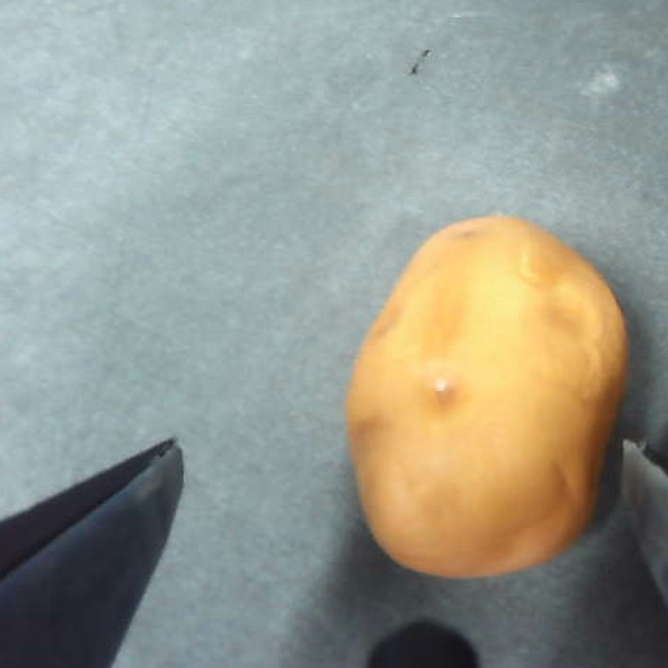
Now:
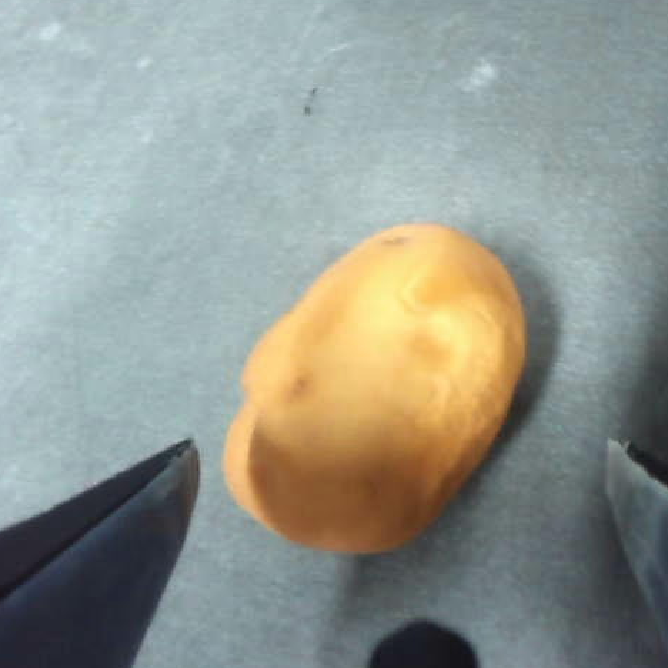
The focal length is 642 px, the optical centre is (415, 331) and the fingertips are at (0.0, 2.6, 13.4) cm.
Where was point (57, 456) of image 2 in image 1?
[79, 347]
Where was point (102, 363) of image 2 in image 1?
[145, 268]
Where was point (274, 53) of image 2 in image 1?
[395, 2]
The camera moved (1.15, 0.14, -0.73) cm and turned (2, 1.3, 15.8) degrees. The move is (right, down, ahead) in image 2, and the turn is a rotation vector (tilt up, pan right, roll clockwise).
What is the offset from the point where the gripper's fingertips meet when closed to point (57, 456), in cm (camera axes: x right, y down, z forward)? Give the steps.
In image 1: (79, 347)
Lens distortion: small
Corrected for the turn = (79, 347) rotated by (-2, -1.3, -15.8) degrees = (80, 464)
Disparity in x = 80 - 57 = 23 px
Pixels from centre = 80 - 415 = -335 px
Depth = (focal length · move right - pixels from centre · move ahead) / disparity = (642 · 1.15 - (-335) · (-0.73)) / 23 = (738.3 - 244.55) / 23 = 493.75 / 23 = 21.5 cm
Right of the camera = (x - centre x) · depth / focal length = (57 - 415) · 21.5 / 642 = -12.0 cm
Down from the camera = (y - centre y) · depth / focal length = (456 - 331) · 21.5 / 642 = 4.2 cm
From the fingertips = (right, down, depth) - fingertips = (-12.0, 4.2, 21.5) - (0.0, 2.6, 13.4) = (-12.0, 1.6, 8.1) cm
Would closing now pinch that exact spot? no
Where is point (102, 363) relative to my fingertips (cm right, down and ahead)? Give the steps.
In image 1: (145, 268)
Lens distortion: small
Corrected for the turn = (145, 268) rotated by (-2, -1.3, -15.8) degrees = (124, 368)
Disparity in x = 124 - 102 = 22 px
Pixels from centre = 124 - 415 = -291 px
Depth = (focal length · move right - pixels from centre · move ahead) / disparity = (642 · 1.15 - (-291) · (-0.73)) / 22 = (738.3 - 212.43) / 22 = 525.87 / 22 = 23.9 cm
Right of the camera = (x - centre x) · depth / focal length = (102 - 415) · 23.9 / 642 = -11.7 cm
Down from the camera = (y - centre y) · depth / focal length = (363 - 331) · 23.9 / 642 = 1.2 cm
From the fingertips = (right, down, depth) - fingertips = (-11.7, 1.2, 23.9) - (0.0, 2.6, 13.4) = (-11.7, -1.4, 10.5) cm
Would closing now pinch that exact spot? no
